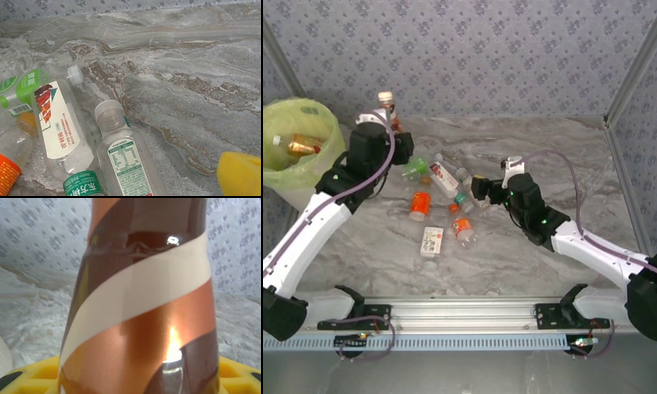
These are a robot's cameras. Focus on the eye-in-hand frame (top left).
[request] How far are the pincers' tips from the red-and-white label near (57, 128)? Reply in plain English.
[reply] Roughly 20.4 cm.
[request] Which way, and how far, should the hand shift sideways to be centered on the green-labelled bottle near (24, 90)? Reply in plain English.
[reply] Estimate: 12.4 cm to the left.
